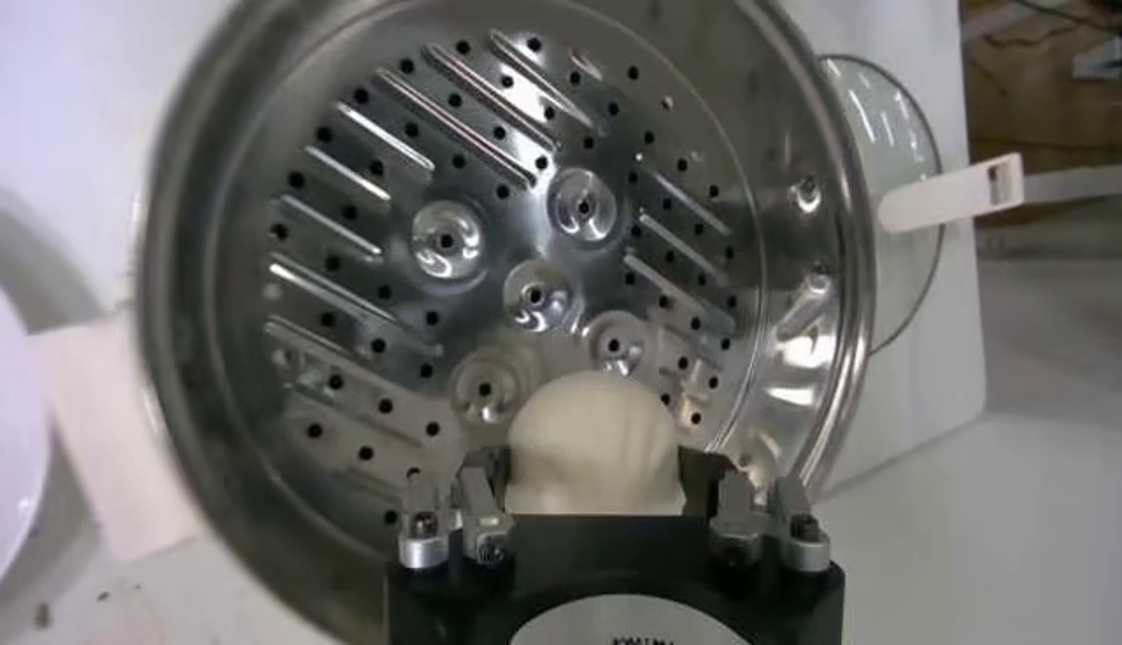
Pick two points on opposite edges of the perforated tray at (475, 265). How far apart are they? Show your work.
True span ≈ 29.2 cm
Edge pixels: (142, 319), (870, 319)
Span in pixels = 870 − 142 = 728 px
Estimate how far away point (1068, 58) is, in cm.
178.3
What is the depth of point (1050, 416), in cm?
63.5
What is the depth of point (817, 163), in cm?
28.2
